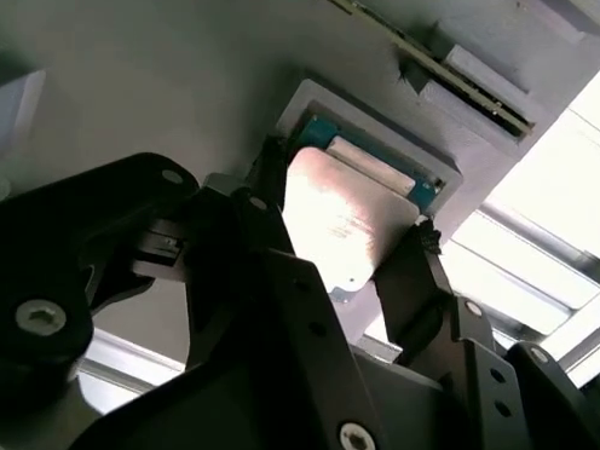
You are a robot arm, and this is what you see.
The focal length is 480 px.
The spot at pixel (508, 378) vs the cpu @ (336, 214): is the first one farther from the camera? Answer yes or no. No.
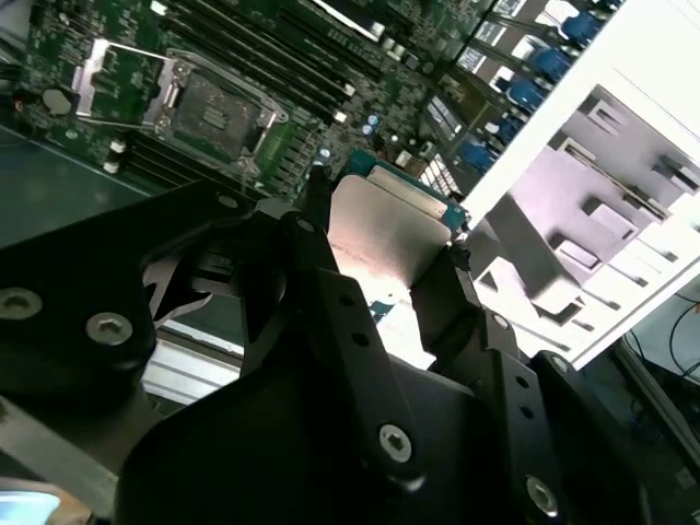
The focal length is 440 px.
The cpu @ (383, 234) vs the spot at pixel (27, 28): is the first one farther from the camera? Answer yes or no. No.
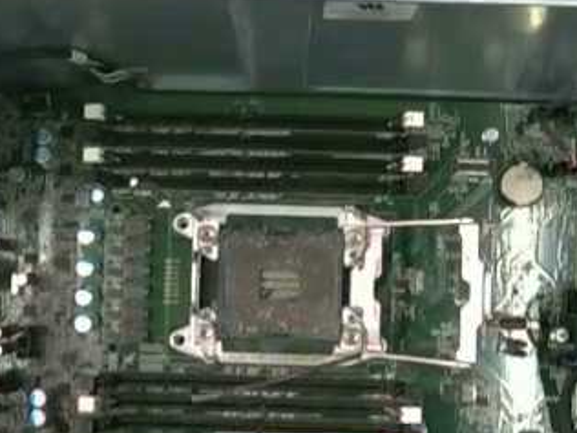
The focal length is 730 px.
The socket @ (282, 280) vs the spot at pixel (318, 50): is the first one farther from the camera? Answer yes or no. Yes.
